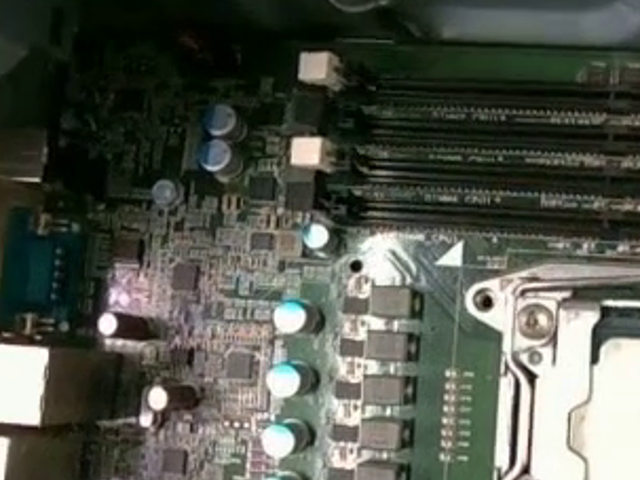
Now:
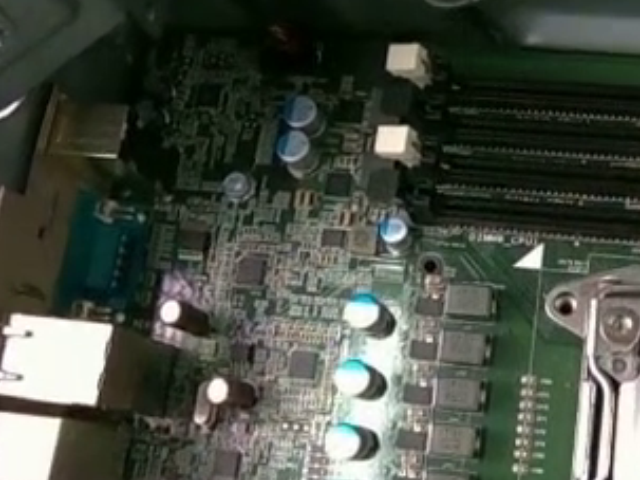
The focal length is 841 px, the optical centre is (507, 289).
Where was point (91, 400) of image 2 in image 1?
[35, 421]
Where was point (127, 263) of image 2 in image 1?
[65, 274]
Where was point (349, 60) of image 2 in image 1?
[268, 61]
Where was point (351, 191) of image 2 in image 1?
[276, 194]
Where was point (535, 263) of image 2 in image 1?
[455, 260]
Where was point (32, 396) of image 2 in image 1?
out of view
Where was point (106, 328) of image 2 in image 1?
[43, 352]
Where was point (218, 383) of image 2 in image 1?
[158, 391]
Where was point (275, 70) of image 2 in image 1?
[196, 75]
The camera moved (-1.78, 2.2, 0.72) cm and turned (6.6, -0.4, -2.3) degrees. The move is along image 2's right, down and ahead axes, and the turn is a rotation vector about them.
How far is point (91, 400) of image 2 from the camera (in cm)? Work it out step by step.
In image 1: (35, 421)
Lens distortion: small
With the camera's turn undone = (35, 421) rotated by (-6.6, 0.4, 2.3) degrees = (25, 502)
Disparity in y = 502 - 400 = 102 px
Pixels from centre = 502 - 289 = 213 px
Depth = (focal length * move down - pixels from centre * move ahead) / disparity = (841 * 2.2 - 213 * 0.72) / 102 = (1850.2 - 153.36) / 102 = 1696.84 / 102 = 16.6 cm
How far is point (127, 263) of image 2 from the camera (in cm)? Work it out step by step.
In image 1: (65, 274)
Lens distortion: small
With the camera's turn undone = (65, 274) rotated by (-6.6, 0.4, 2.3) degrees = (70, 353)
Disparity in y = 353 - 263 = 90 px
Pixels from centre = 353 - 289 = 64 px
Depth = (focal length * move down - pixels from centre * move ahead) / disparity = (841 * 2.2 - 64 * 0.72) / 90 = (1850.2 - 46.08) / 90 = 1804.12 / 90 = 20.0 cm
